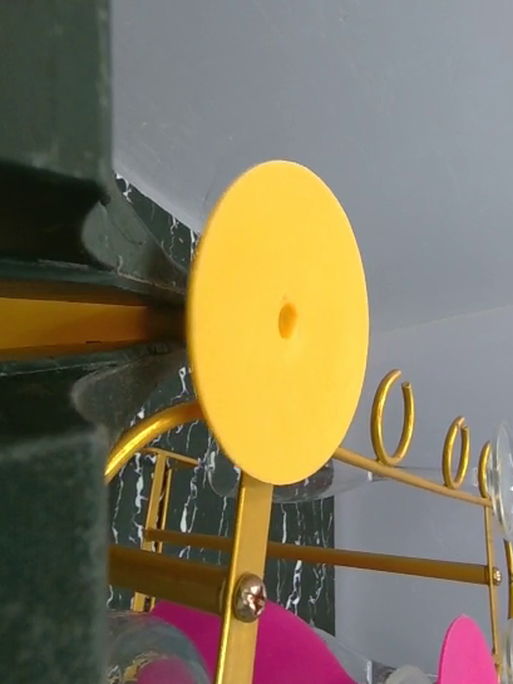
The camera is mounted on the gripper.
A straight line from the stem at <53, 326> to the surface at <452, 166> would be 57.0cm long.
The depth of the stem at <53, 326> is 11.8cm.
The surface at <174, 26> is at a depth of 43.2cm.
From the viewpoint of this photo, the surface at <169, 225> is 61.7cm away.
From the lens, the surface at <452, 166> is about 57.1cm away.
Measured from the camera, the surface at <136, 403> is 9.4cm away.
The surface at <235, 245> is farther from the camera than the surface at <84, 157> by 5.9cm.
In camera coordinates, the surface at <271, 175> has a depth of 10.6cm.
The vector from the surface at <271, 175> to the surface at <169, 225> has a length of 53.6cm.
